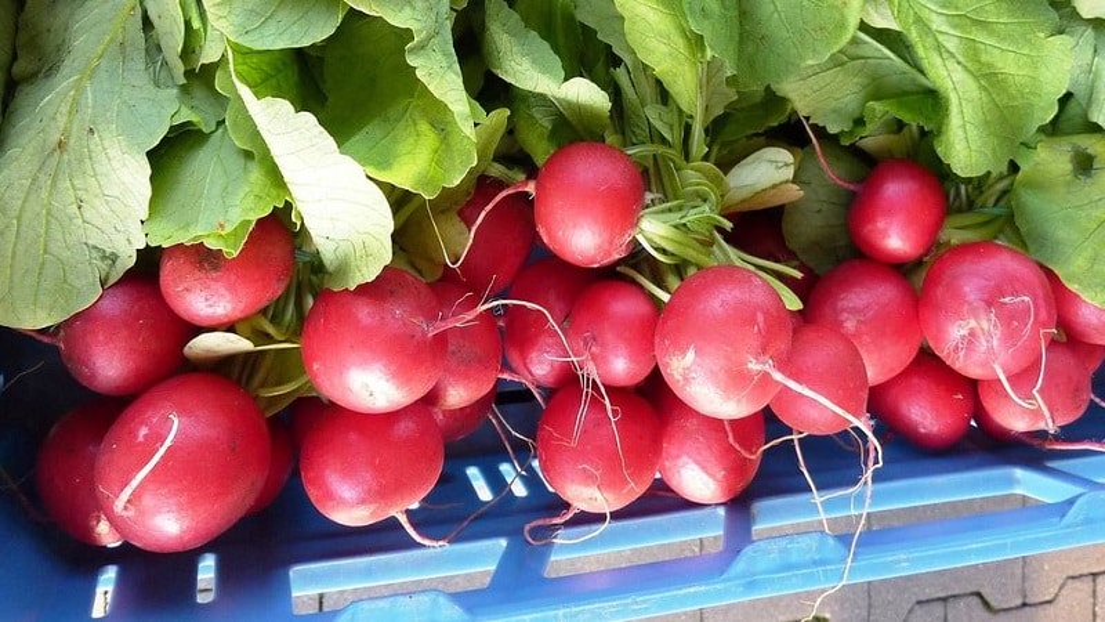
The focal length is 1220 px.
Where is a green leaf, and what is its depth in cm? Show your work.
Pixel: (326, 192)
Opposite edges: (235, 76), (379, 272)
Size in pixels = √((379 - 235)² + (272 - 76)²) = 243 px
Physical size ≈ 4.7 cm
Distance = focal length × physical size / size in pixels = 1220 × 4.7 / 243 = 23.6 cm
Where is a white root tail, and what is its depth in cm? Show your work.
Pixel: (147, 467)
Opposite edges: (115, 512), (178, 418)
Size in pixels = √((178 - 115)² + (512 - 418)²) = 113 px
Physical size ≈ 2.3 cm
Distance = focal length × physical size / size in pixels = 1220 × 2.3 / 113 = 24.8 cm
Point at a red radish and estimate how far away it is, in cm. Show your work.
Pixel: (183, 462)
Opposite edges: (122, 534), (245, 390)
Size in pixels = √((245 - 122)² + (534 - 390)²) = 189 px
Physical size ≈ 3.9 cm
Distance = focal length × physical size / size in pixels = 1220 × 3.9 / 189 = 25.2 cm
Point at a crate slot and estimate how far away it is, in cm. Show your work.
Pixel: (394, 574)
Opposite edges: (292, 590), (499, 557)
Size in pixels = √((499 - 292)² + (590 - 557)²) = 210 px
Physical size ≈ 5.0 cm
Distance = focal length × physical size / size in pixels = 1220 × 5.0 / 210 = 29.0 cm
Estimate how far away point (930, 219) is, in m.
0.307
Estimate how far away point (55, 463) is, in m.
0.277
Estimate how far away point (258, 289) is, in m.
0.253
